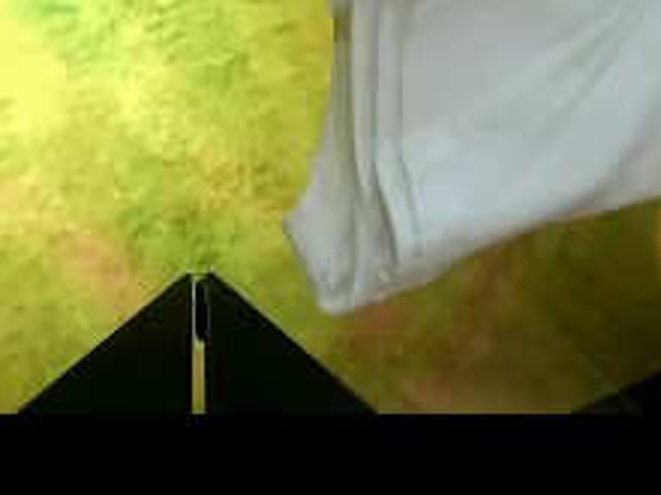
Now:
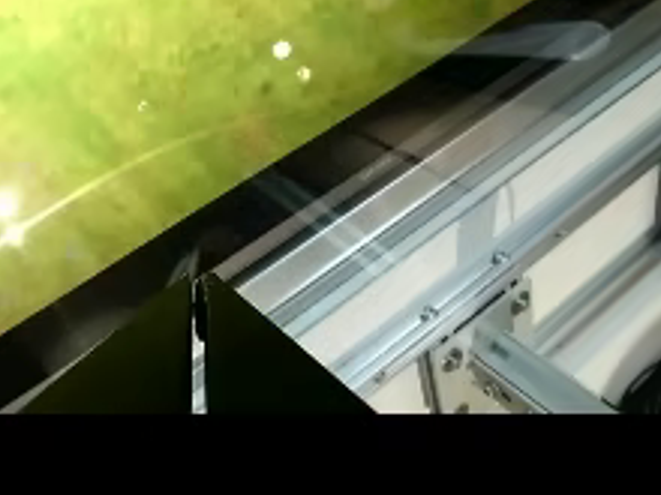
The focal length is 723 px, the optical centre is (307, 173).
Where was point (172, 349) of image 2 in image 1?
on the gripper
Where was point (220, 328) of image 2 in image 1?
on the gripper
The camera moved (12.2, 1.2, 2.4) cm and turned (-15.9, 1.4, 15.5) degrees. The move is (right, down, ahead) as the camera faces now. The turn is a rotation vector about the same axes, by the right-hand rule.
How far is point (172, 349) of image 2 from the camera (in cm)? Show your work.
Same point in image 1: it moves with the camera, so can't triangulate
Depth ≈ 12.1 cm
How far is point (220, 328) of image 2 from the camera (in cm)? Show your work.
Same point in image 1: it moves with the camera, so can't triangulate
Depth ≈ 12.9 cm
